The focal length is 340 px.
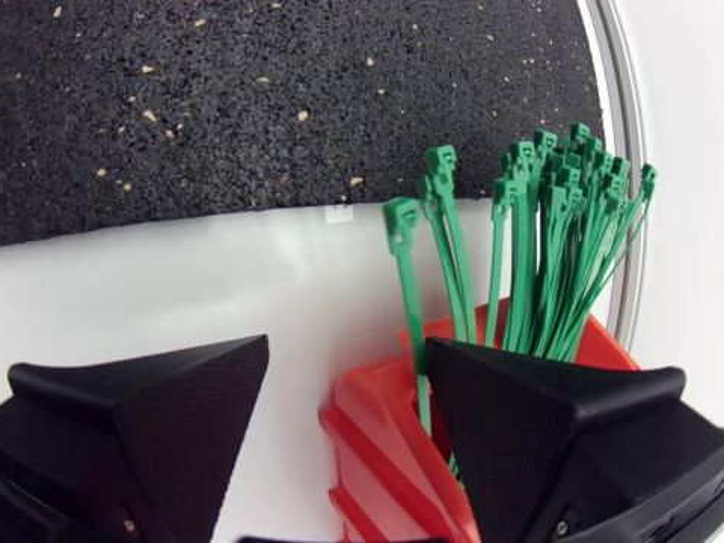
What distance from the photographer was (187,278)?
5.23 inches

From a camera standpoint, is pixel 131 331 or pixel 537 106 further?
pixel 537 106

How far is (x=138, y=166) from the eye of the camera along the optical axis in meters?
0.11

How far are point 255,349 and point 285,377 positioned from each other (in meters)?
0.07

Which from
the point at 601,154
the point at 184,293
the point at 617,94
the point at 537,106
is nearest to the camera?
the point at 601,154

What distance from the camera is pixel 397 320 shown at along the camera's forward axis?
193mm

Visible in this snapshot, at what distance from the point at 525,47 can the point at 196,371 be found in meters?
0.28

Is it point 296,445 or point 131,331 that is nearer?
point 131,331

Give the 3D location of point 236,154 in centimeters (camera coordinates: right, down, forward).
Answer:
(-5.0, -4.6, 12.5)

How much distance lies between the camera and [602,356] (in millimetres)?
154

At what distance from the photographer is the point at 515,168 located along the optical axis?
0.11m

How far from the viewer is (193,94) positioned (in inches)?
4.37

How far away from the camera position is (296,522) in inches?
7.45

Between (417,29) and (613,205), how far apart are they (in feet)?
0.45

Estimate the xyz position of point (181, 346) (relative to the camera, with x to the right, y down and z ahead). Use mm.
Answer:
(-80, 34, 136)

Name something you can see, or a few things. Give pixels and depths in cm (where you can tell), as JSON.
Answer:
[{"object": "ties", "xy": [555, 211]}, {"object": "red box", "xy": [373, 438], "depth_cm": 13.8}]

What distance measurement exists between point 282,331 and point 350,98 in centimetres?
11.4

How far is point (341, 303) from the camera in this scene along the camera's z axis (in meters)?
0.17
